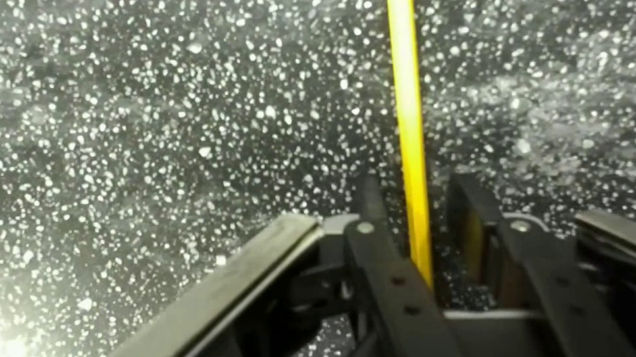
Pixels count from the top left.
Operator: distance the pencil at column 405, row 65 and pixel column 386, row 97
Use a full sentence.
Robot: In the real scene, the pencil at column 405, row 65 and pixel column 386, row 97 are separated by 1.3 cm, point to point.
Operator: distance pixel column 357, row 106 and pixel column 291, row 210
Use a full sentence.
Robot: In the real scene, pixel column 357, row 106 and pixel column 291, row 210 are separated by 4.5 cm, point to point.
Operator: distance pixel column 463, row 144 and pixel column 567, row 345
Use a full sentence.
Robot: In the real scene, pixel column 463, row 144 and pixel column 567, row 345 are separated by 9.5 cm, point to point.
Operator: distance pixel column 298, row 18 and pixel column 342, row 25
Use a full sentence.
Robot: In the real scene, pixel column 298, row 18 and pixel column 342, row 25 are separated by 1.4 cm, point to point.
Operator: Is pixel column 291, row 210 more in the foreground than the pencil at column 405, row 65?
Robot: Nope
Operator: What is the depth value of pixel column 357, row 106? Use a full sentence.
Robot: In camera coordinates, pixel column 357, row 106 has a depth of 16.0 cm.
